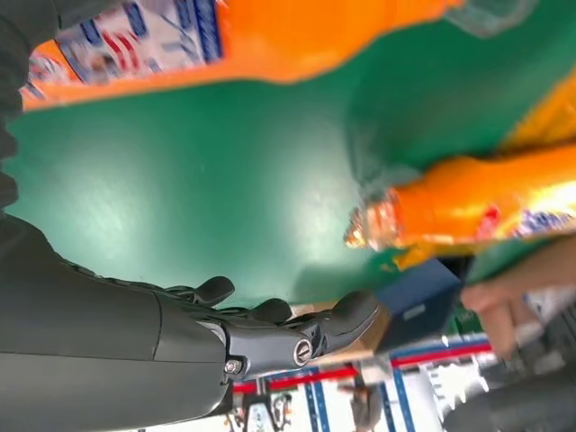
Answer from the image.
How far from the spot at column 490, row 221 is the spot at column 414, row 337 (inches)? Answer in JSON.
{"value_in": 15.5}
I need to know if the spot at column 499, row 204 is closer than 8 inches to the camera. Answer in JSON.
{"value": false}
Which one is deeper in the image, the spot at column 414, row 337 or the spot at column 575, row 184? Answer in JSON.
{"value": "spot at column 414, row 337"}
